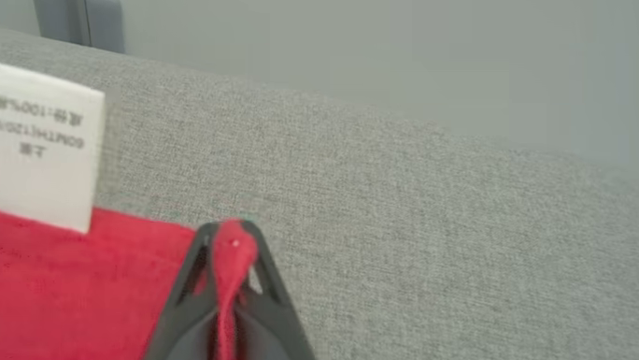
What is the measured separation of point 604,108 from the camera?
574mm

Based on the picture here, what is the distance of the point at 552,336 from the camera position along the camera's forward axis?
0.201 m

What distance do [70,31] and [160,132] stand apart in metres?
0.419

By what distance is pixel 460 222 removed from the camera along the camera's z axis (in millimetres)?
227

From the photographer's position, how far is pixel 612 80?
550mm

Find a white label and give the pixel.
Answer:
[37, 145]

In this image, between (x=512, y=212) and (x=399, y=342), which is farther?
(x=512, y=212)

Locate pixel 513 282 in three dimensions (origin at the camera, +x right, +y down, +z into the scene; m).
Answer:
(0.079, 0.043, 0.212)

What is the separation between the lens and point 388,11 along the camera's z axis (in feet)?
1.638

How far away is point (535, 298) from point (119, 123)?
0.633 feet

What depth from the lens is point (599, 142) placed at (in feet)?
1.996

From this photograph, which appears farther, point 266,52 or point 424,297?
point 266,52

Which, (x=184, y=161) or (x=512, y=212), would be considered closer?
(x=184, y=161)

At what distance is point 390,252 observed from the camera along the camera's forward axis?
200 millimetres

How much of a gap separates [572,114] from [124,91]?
518 millimetres

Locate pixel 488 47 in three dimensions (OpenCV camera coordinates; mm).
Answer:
(167, -135, 525)

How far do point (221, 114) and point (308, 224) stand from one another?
3.07 inches

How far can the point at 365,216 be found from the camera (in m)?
0.210
